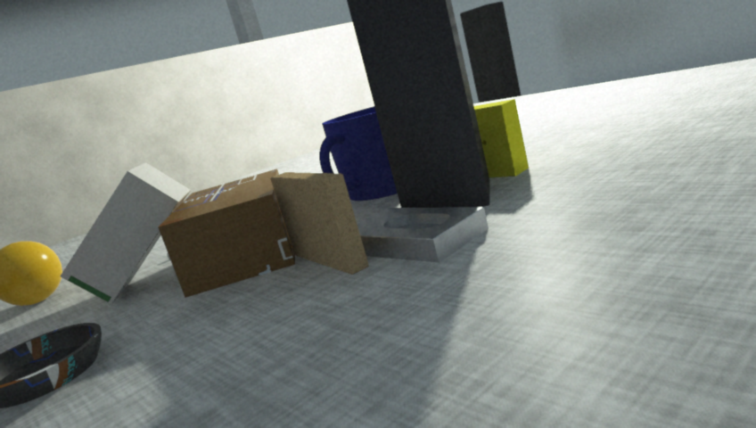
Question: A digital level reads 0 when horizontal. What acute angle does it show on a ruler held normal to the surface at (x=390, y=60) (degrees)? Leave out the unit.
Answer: 0

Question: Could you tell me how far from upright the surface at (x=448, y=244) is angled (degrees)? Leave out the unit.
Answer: 0

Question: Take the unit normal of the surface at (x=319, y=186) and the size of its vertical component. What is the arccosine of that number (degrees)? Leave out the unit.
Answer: 90

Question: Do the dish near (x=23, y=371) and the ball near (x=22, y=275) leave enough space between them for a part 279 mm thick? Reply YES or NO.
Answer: NO.

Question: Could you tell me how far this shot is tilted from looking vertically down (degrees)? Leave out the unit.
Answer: 76

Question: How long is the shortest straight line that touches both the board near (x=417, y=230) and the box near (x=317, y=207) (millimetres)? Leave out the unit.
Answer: 6

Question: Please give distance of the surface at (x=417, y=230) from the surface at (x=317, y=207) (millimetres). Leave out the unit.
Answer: 65

